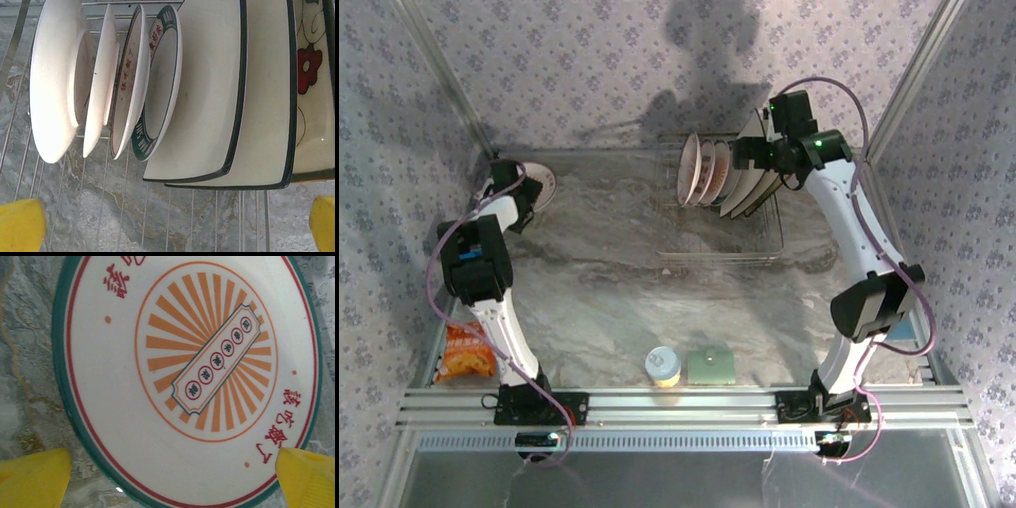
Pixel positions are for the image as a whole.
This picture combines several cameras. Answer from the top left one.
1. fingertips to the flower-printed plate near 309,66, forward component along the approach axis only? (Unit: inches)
5.0 in
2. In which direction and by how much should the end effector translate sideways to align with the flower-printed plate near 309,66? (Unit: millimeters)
right: 101 mm
